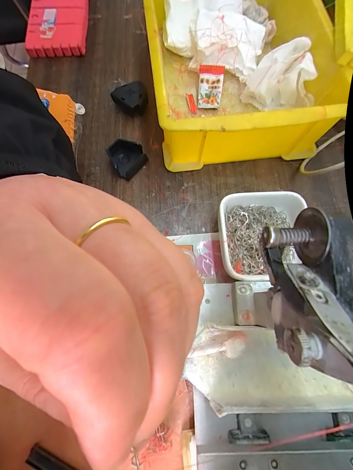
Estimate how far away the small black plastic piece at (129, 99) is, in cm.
26.6
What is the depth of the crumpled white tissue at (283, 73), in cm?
24.3
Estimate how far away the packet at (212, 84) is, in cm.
26.5
